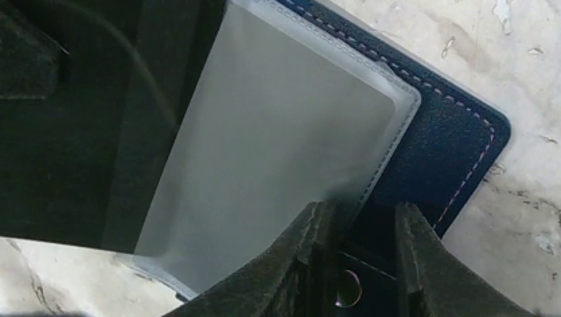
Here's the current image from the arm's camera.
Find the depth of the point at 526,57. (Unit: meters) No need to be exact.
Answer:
0.13 meters
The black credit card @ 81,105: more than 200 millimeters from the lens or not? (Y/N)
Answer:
N
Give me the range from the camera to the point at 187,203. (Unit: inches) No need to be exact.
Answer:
7 inches
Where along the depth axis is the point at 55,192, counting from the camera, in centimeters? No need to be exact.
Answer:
17 centimeters
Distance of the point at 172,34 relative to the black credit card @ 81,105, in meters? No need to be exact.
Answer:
0.03 meters
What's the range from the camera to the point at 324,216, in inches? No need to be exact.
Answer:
5 inches
